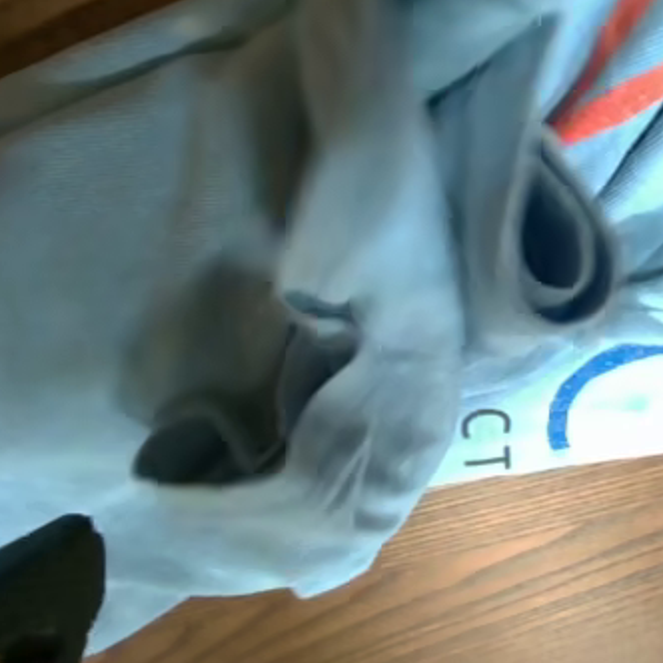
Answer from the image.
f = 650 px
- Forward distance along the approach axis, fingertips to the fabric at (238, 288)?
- 60 mm ahead.
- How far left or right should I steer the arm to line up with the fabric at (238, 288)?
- Approximately 38 mm to the left.
